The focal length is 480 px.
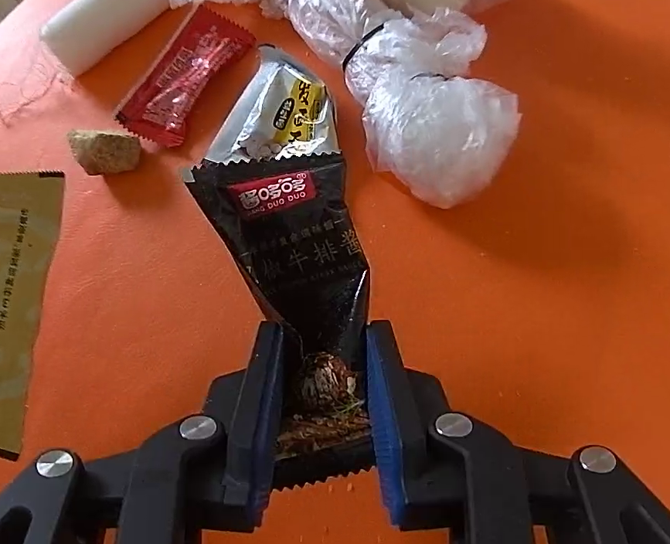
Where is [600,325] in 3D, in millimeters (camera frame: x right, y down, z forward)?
(87, 20, 138)

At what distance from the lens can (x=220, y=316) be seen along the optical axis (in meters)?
0.161

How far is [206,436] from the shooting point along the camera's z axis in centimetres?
7.5

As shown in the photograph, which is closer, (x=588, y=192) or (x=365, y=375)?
(x=365, y=375)

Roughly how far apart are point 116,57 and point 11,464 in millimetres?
211

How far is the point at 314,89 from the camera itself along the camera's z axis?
17.7cm

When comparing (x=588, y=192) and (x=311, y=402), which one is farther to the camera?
(x=588, y=192)

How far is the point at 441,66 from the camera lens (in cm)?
15.2

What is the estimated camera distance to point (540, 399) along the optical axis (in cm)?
13.5

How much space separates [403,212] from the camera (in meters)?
0.162

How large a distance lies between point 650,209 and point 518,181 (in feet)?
0.177

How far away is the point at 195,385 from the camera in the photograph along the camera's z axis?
154 millimetres

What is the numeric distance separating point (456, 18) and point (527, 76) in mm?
43

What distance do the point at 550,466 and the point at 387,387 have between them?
0.035 meters

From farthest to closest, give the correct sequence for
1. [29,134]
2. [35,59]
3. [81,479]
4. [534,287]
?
1. [35,59]
2. [29,134]
3. [534,287]
4. [81,479]

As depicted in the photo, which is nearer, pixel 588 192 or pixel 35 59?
pixel 588 192

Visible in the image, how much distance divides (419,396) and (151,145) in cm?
16.1

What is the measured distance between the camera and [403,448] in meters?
0.076

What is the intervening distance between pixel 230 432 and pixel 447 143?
0.105 m

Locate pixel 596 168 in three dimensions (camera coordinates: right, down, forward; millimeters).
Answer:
(99, -36, 157)

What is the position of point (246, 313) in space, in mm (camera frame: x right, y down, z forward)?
(-30, 14, 160)

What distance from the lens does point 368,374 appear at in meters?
0.105

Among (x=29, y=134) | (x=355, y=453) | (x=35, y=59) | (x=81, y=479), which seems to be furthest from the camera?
(x=35, y=59)
